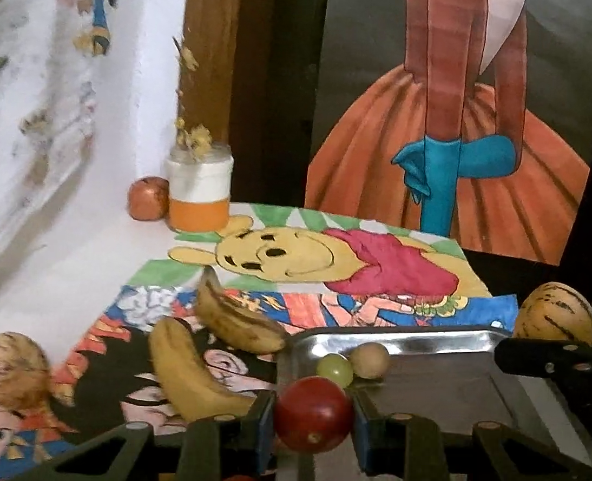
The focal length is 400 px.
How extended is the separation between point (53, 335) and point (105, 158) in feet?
0.924

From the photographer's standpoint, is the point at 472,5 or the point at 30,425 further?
the point at 472,5

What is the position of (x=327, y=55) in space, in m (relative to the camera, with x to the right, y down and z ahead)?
(0.055, -0.347, 0.694)

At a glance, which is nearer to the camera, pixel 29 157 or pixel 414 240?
pixel 29 157

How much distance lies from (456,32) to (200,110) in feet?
1.609

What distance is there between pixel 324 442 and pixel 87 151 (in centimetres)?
46.0

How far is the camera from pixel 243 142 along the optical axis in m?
0.643

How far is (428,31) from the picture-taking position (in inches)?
25.68

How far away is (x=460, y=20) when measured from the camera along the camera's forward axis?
2.080 ft

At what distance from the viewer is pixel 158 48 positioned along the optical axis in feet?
1.702

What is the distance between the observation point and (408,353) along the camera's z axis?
29.7 cm

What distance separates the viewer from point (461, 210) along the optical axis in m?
0.767

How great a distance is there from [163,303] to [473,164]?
641 mm

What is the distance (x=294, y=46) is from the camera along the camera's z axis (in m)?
0.696

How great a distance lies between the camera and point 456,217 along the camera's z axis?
77.4 cm

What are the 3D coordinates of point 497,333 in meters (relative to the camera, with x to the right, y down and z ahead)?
(0.172, 0.075, 0.305)

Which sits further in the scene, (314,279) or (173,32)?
(173,32)
